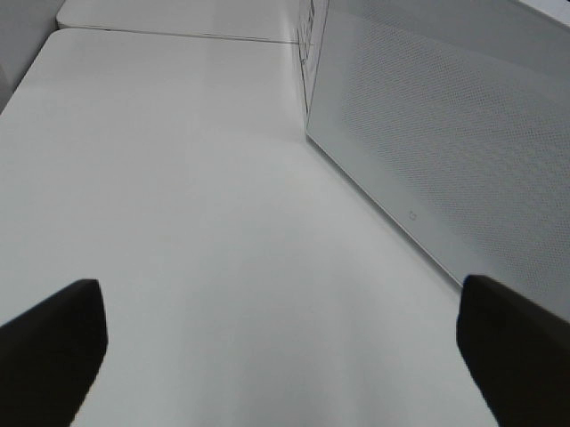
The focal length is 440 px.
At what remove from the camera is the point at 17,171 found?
47.7 centimetres

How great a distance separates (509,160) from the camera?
0.324m

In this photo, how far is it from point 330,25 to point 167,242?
26.6 cm

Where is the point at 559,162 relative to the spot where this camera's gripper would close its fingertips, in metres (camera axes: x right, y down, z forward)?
(0.183, -0.053, 0.172)

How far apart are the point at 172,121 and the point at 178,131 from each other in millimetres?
20

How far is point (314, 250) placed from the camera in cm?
43.9

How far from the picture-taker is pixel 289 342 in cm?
37.1

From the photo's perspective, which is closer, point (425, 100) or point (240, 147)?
point (425, 100)

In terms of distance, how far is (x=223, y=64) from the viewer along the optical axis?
653 mm

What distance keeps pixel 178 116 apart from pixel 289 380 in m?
0.355

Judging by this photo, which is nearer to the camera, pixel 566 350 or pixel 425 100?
pixel 566 350

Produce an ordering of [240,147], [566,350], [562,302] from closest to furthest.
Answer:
1. [566,350]
2. [562,302]
3. [240,147]

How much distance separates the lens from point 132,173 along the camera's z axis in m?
0.488

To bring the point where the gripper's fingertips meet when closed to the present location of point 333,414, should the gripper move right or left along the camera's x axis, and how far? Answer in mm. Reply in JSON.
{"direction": "right", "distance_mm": 38}

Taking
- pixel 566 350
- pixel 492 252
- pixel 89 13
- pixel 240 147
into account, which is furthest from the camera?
pixel 89 13

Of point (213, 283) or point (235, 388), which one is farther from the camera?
point (213, 283)

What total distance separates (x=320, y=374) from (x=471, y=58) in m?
0.268

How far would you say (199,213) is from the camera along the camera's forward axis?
0.459 metres

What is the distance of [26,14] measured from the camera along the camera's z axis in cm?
60.8

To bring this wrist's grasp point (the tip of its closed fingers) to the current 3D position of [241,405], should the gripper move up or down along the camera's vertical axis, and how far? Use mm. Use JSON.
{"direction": "down", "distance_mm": 127}

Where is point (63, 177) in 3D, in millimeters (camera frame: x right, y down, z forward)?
(-236, -18, 477)

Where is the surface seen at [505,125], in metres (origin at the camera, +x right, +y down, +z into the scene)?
(0.159, -0.049, 0.318)

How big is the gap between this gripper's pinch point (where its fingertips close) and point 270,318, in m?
0.275

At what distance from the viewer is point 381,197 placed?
46.9 centimetres

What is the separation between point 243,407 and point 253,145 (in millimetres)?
302

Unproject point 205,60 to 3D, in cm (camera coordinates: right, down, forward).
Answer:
(-11.6, -20.0, 65.8)

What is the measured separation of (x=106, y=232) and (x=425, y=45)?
0.335 metres
